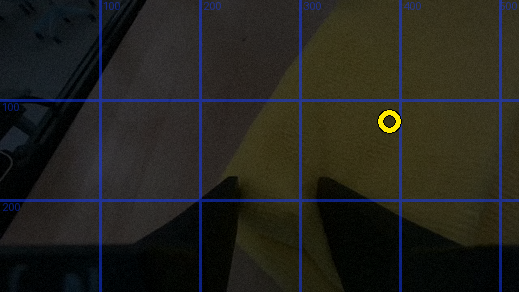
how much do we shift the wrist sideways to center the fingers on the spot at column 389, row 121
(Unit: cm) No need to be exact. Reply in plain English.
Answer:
Approximately 5 cm right.
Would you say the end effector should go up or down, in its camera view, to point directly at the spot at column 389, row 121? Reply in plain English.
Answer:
Camera frame says up.
